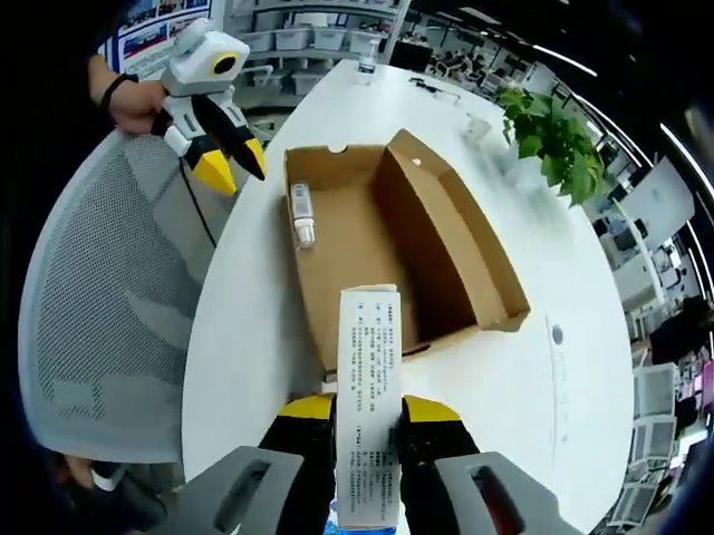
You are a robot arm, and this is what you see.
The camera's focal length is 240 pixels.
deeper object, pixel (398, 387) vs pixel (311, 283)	pixel (311, 283)
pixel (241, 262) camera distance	280 mm
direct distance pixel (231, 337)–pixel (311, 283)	120 mm
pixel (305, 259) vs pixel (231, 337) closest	pixel (231, 337)
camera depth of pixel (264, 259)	289 mm
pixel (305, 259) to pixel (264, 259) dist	55 mm
